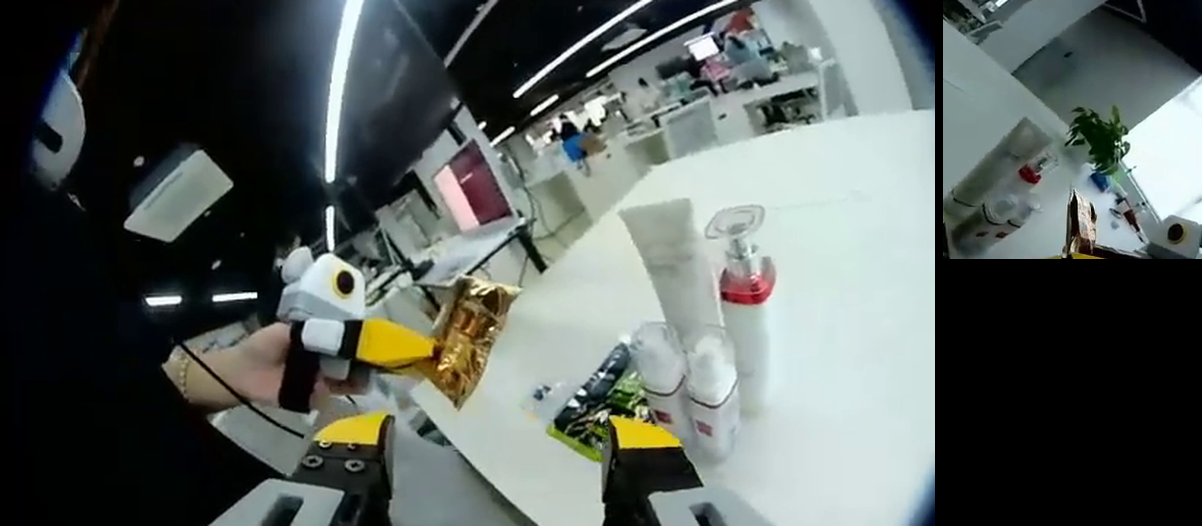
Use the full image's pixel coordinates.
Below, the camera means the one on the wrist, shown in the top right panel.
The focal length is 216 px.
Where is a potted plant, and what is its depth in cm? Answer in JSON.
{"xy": [1097, 134], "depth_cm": 107.6}
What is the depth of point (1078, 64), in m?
3.260
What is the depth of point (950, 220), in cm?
27.4
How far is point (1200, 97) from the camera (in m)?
2.284
